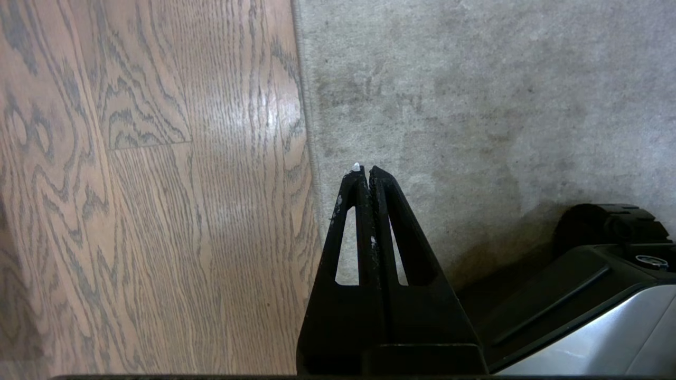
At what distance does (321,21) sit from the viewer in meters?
0.441

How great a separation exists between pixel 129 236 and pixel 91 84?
0.217 metres

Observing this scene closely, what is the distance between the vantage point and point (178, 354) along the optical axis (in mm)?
560

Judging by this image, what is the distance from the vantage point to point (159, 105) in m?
0.474

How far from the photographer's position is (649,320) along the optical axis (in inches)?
10.26

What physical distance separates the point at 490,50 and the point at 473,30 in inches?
1.32

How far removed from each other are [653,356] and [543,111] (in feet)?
0.995

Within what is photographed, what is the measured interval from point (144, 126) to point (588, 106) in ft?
1.953

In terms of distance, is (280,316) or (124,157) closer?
(124,157)

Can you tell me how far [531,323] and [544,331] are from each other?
0.015 metres

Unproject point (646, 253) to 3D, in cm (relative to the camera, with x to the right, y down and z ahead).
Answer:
(27.5, 5.2, 30.9)

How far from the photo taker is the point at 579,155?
1.541 feet

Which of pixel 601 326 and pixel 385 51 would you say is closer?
pixel 601 326

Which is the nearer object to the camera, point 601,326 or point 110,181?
point 601,326

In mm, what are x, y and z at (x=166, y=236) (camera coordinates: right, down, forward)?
(-251, 62, 517)

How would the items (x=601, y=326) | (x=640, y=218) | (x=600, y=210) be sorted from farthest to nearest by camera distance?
(x=600, y=210) → (x=640, y=218) → (x=601, y=326)

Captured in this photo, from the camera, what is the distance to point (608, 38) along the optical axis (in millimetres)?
436

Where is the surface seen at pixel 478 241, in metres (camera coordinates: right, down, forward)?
(0.205, 0.068, 0.501)

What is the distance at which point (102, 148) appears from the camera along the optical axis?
0.491m

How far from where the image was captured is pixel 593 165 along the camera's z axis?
1.549ft

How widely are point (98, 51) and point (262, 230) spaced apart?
32.1 centimetres

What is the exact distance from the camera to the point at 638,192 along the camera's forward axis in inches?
18.83

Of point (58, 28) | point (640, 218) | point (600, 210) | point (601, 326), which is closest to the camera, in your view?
point (601, 326)
